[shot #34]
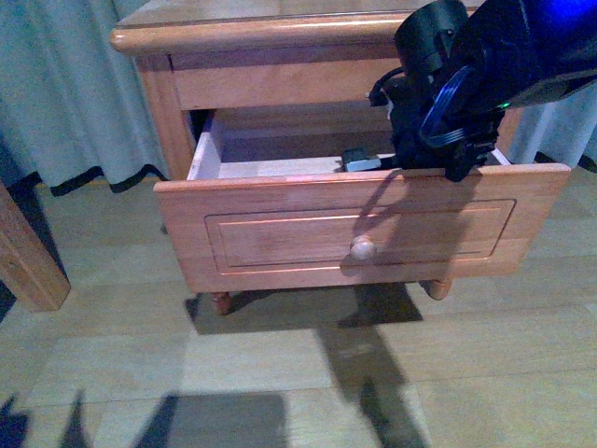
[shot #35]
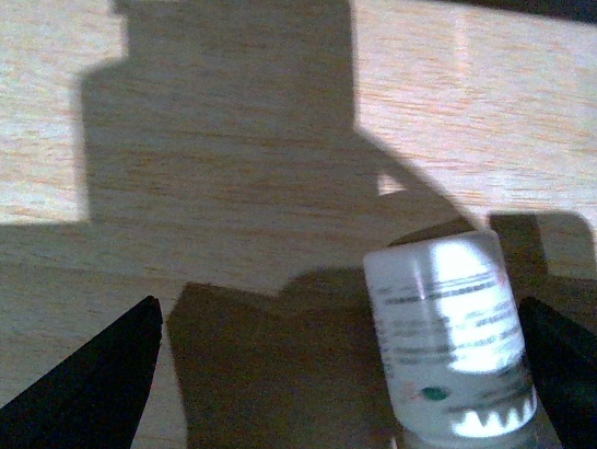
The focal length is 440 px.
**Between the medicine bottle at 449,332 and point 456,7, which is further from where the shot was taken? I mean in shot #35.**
Point 456,7, it's more distant.

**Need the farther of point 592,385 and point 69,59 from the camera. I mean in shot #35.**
It would be point 69,59.

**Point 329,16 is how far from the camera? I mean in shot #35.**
4.5 inches.

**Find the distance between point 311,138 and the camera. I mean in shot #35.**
Point 311,138 sits about 4.4 inches away.

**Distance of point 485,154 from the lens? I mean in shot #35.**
About 4.4 inches.

